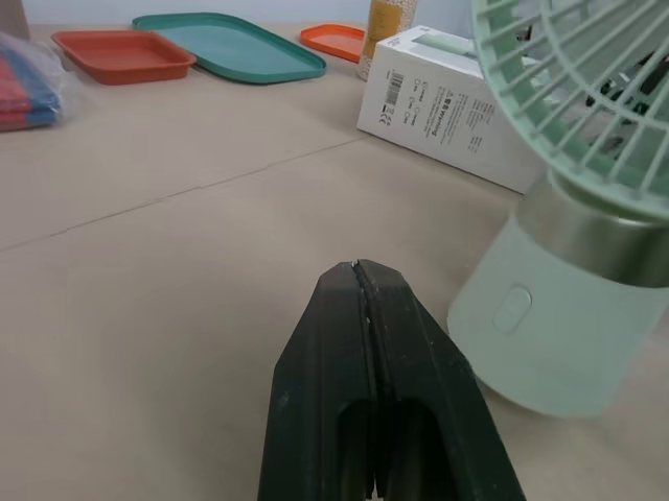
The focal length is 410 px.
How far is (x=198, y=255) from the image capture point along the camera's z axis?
0.235m

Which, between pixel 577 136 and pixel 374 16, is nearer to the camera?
pixel 577 136

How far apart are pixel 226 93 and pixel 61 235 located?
259mm

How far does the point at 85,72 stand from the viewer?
0.397 metres

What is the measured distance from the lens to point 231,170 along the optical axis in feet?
1.029

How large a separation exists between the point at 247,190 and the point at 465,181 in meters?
0.200

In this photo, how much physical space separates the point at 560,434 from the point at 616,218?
0.111 m

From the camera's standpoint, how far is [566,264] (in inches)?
6.15

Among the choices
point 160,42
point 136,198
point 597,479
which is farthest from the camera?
point 160,42

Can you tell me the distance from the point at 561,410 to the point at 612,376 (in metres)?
0.025

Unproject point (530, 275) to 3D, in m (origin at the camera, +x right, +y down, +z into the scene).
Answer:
(0.080, 0.010, 0.168)

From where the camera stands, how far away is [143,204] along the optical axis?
0.263m

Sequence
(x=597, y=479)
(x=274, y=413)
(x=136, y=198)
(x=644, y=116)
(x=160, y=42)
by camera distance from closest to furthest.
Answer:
(x=274, y=413) → (x=644, y=116) → (x=597, y=479) → (x=136, y=198) → (x=160, y=42)

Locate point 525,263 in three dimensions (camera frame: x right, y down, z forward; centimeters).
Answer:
(7.8, 0.6, 16.9)

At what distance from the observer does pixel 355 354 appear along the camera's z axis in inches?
2.50

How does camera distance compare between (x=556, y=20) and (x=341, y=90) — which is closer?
(x=556, y=20)

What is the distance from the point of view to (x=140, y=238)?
9.33 inches

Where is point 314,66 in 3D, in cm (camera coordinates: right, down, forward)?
(-2.9, -24.5, 54.7)

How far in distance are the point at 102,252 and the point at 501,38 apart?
0.702 feet

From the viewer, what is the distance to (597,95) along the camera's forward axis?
11.7cm

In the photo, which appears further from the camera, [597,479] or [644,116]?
[597,479]

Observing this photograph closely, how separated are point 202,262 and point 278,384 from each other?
7.09 inches

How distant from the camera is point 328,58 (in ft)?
1.954
